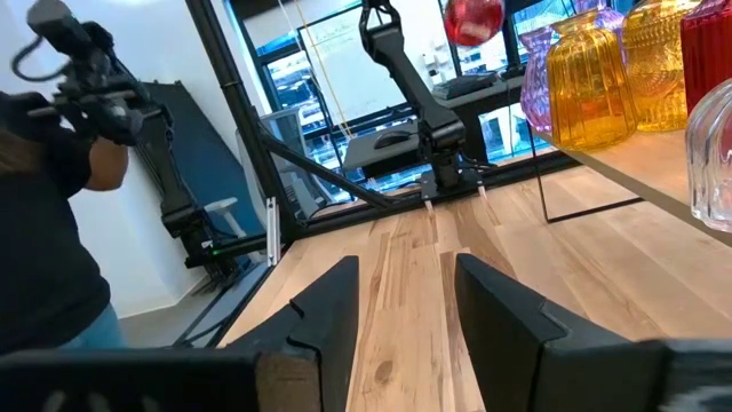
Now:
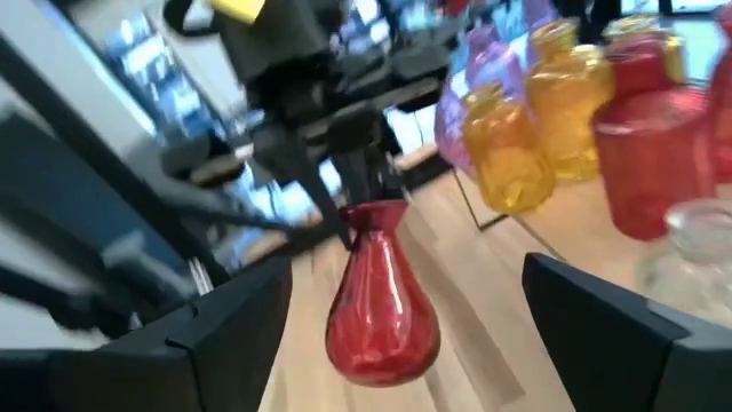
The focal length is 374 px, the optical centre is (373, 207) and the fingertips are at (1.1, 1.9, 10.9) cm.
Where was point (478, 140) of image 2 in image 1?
[559, 65]
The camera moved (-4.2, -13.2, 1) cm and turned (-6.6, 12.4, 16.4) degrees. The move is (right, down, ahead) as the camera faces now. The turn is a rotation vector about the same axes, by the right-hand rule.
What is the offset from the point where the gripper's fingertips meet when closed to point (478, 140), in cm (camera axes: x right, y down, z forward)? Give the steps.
Same point in image 1: (559, 65)
Lens distortion: small
Without the rotation = (559, 65) rotated by (6.6, -12.4, -16.4) degrees = (423, -10)
Parallax in y = -10 − 140 = -150 px
Pixels from centre = -10 − 207 = -217 px
Depth = (focal length × move down − pixels from centre × move ahead) / parallax = (374 × (-13.2) − (-217) × 1) / (-150) = (-4936.8 − (-217)) / (-150) = -4719.8 / (-150) = 31.5 cm
Right of the camera = (x − centre x) × depth / focal length = (478 − 373) × 31.5 / 374 = 8.8 cm
Down from the camera = (y − centre y) × depth / focal length = (140 − 207) × 31.5 / 374 = -5.6 cm
Offset = (right, down, depth) − fingertips = (8.8, -5.6, 31.5) − (1.1, 1.9, 10.9) = (7.7, -7.5, 20.6) cm
Is that point where the fingertips would close? no
